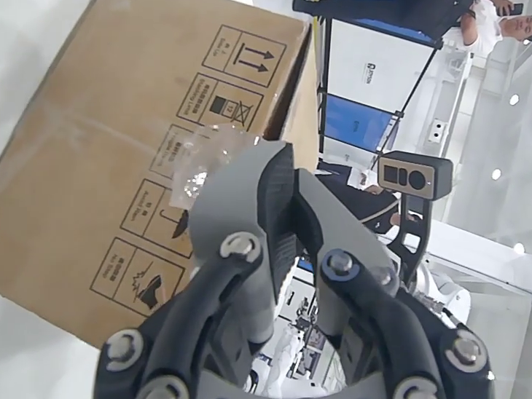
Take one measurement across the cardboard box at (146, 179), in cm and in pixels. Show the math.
Actual size ≈ 23.1 cm
Edge pixels: (62, 327), (246, 6)
Size in the image = √((246 − 62)² + (327 − 6)²) = 370 px
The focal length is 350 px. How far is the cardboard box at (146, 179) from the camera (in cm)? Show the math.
Distance = focal length × actual size / size in the image = 350 × 23.1 / 370 = 21.9 cm
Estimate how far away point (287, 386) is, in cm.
201.9
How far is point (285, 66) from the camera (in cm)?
22.3
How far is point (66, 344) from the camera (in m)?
0.37
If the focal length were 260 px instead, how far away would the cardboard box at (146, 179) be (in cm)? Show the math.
Distance = focal length × actual size / size in the image = 260 × 23.1 / 370 = 16.2 cm
